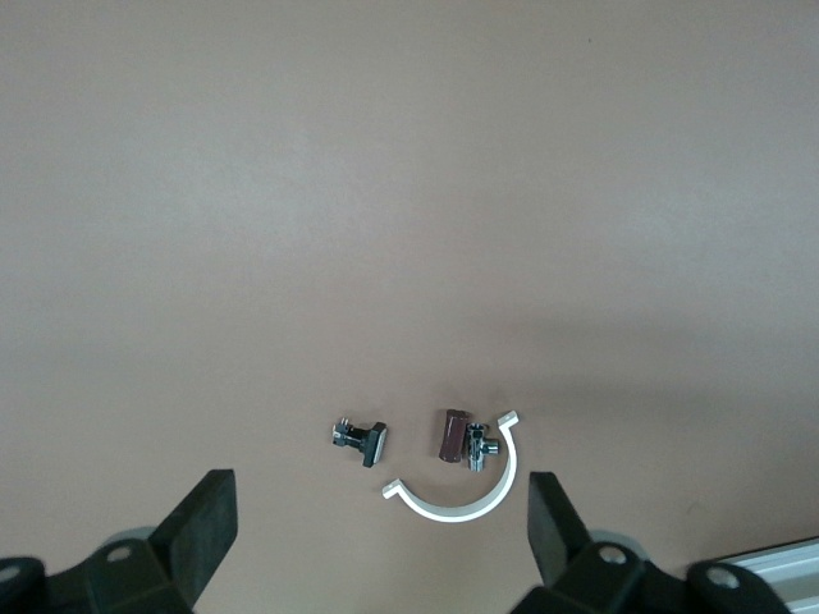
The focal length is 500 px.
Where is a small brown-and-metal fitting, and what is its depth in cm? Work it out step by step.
Pixel: (460, 436)
Edge pixels: (450, 462), (459, 411)
Apparent size = √((459 - 450)² + (462 - 411)²) = 52 px
Actual size ≈ 6.6 cm
Depth = focal length · actual size / apparent size = 500 · 6.6 / 52 = 63.5 cm
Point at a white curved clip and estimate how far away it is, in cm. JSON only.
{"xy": [476, 511], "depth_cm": 63.3}
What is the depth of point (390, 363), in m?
0.631
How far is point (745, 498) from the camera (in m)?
0.646
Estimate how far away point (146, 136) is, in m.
0.601
